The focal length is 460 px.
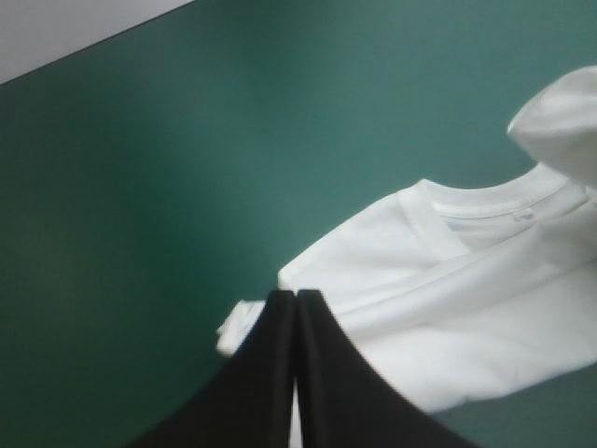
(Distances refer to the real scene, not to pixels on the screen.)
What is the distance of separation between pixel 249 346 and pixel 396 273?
0.294 metres

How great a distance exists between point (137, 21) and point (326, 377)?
0.511 meters

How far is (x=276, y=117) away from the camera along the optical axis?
17.15 inches

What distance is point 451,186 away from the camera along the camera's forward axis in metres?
0.393

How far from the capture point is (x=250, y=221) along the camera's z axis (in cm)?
39.8

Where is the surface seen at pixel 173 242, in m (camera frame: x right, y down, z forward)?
(-0.105, 0.035, 0.398)

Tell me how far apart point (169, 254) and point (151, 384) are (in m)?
0.102

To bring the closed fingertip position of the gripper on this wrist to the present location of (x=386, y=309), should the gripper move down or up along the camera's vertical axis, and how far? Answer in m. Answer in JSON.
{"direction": "down", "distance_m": 0.052}

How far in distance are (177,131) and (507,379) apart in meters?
0.344

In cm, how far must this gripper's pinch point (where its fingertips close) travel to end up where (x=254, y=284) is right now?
26.1

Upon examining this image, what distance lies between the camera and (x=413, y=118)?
0.422m

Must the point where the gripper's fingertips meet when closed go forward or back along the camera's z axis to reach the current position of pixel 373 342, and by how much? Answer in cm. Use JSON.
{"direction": "forward", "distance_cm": 22.6}

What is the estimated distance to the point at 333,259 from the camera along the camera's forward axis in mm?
374

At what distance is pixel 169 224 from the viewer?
404 mm

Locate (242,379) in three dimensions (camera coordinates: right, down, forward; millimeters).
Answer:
(-8, 29, 76)

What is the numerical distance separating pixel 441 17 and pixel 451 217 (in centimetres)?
21.1

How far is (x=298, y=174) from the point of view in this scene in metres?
0.411

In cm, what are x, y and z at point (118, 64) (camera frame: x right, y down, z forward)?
(-18.0, -13.9, 47.5)

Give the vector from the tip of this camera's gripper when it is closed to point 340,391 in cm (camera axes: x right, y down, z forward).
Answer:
(0.6, -0.2, -4.7)

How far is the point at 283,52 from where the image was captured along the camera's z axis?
46.2 cm

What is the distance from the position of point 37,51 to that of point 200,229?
272mm

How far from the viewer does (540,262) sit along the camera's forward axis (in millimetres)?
361
